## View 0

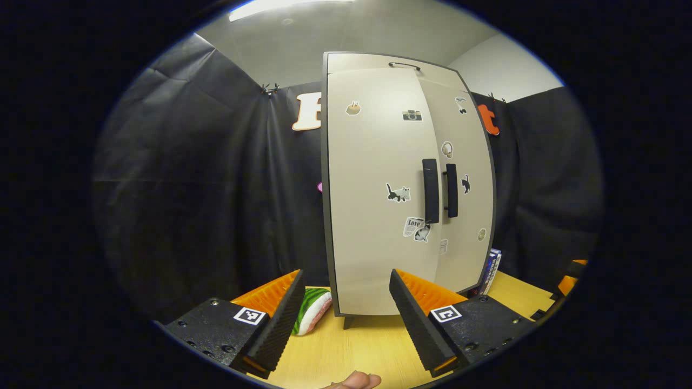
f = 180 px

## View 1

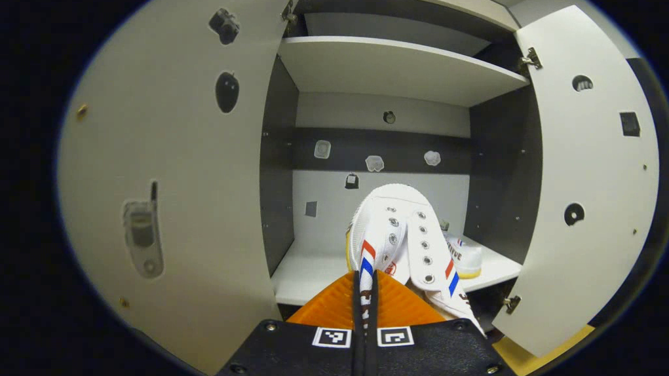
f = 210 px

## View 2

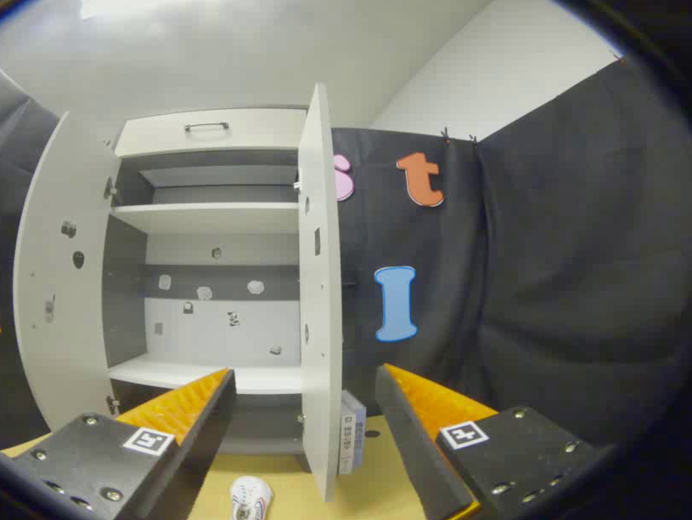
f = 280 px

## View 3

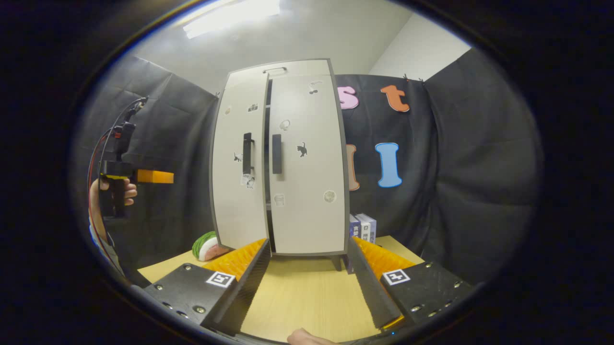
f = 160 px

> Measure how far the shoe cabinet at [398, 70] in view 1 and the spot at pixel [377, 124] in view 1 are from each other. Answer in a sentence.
I get 6.9 inches.
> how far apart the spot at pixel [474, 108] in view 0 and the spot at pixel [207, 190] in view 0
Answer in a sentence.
It comes to 36.7 inches.
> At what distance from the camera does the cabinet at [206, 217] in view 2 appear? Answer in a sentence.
The depth is 24.5 inches.
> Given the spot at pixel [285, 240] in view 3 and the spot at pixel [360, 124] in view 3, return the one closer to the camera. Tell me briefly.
The spot at pixel [285, 240] in view 3, I think.
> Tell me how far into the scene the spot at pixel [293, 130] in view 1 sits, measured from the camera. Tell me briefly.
Around 18.6 inches.
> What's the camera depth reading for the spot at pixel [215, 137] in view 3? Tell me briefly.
About 21.5 inches.
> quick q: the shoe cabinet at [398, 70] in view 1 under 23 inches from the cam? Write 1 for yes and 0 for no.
1
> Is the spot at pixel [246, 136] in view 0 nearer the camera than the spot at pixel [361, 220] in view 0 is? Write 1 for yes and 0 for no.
0
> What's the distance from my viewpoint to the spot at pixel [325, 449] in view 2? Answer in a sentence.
Its depth is about 11.4 inches.
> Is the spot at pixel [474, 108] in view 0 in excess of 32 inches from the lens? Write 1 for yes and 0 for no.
0
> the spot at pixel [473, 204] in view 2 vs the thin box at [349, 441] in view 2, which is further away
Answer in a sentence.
It would be the spot at pixel [473, 204] in view 2.
